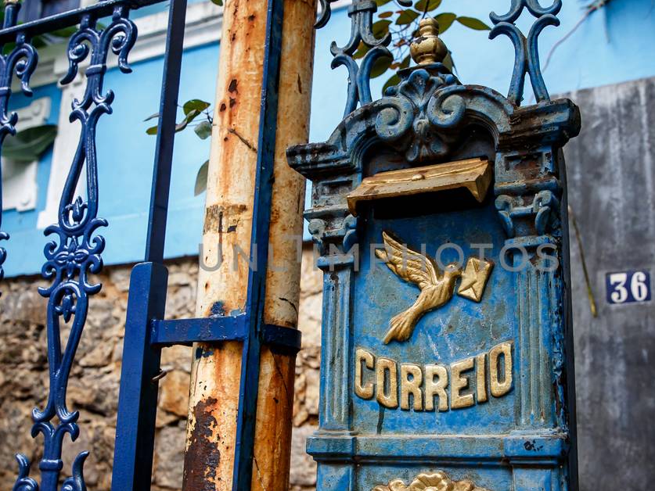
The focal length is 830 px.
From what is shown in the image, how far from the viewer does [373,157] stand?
6.11ft

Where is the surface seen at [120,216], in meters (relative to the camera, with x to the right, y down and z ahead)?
(-1.10, -0.15, 4.49)

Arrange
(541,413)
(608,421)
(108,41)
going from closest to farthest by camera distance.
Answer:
(541,413)
(108,41)
(608,421)

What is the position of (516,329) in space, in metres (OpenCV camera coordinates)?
(0.38, 0.17, 1.63)

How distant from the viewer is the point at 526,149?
1647mm

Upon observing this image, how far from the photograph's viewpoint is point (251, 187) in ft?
6.53

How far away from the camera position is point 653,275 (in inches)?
127

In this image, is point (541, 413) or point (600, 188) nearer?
point (541, 413)

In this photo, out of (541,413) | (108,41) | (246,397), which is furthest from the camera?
(108,41)

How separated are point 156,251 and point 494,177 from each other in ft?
2.76

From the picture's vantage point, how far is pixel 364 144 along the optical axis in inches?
72.4

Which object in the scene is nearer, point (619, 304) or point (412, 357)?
point (412, 357)

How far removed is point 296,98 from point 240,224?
37 centimetres

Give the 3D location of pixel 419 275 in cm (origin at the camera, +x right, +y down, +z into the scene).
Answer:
(20, 6, 175)

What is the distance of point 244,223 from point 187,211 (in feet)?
7.73

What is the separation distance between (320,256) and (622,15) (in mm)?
2408

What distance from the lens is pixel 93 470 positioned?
431cm

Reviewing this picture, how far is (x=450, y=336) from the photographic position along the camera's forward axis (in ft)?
5.55

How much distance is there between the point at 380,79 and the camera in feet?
12.6

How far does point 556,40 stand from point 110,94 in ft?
7.49

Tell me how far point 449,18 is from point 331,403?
49.6 inches

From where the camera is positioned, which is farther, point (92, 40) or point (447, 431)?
point (92, 40)

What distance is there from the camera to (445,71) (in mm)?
1806
